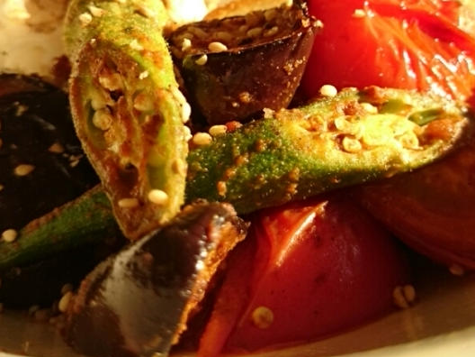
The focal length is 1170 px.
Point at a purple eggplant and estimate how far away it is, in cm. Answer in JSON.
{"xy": [151, 288], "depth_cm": 16.3}
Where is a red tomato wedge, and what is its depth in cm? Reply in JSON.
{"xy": [302, 278], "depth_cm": 18.3}
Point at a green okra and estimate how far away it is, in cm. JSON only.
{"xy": [127, 103], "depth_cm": 17.9}
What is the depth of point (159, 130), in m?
0.17
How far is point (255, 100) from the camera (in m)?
0.19
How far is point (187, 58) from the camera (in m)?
0.19
